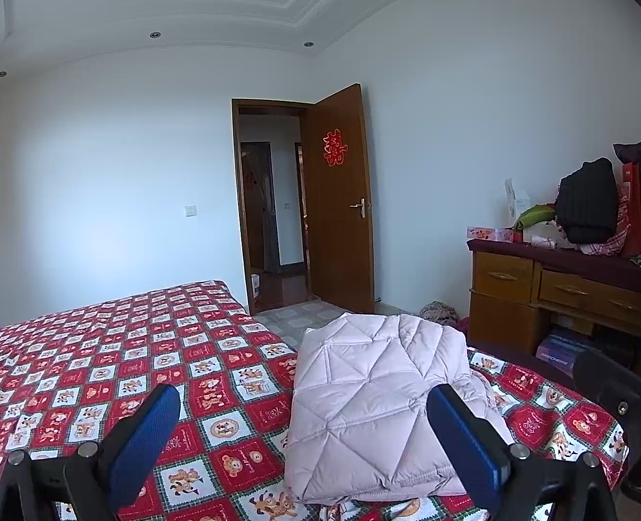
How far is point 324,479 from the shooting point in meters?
0.254

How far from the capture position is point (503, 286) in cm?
102.0

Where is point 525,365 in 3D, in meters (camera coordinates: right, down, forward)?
(0.464, 0.213, 0.520)

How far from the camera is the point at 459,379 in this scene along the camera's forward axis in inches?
15.28

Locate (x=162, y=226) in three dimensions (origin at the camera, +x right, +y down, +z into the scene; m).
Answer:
(-1.294, -0.313, 2.221)

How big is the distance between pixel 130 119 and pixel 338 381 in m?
2.637

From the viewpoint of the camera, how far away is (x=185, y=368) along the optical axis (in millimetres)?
644

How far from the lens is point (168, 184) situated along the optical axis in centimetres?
221.8

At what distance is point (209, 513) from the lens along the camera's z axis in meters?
0.260

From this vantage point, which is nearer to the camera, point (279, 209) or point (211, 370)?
point (211, 370)

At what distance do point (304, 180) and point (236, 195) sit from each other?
82.5 centimetres

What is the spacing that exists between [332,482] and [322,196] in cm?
272.9

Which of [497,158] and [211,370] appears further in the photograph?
[497,158]

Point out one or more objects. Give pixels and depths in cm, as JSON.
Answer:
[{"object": "pale pink quilted jacket", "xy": [377, 397], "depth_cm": 34.0}, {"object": "brown door", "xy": [338, 198], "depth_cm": 263.8}, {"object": "red checked bear-print cover", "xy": [104, 353], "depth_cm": 70.2}]

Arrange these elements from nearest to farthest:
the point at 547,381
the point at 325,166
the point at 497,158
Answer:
the point at 547,381, the point at 497,158, the point at 325,166

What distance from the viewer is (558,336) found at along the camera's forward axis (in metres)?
0.947

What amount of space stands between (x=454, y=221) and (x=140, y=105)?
8.593 feet

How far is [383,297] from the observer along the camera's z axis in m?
2.511
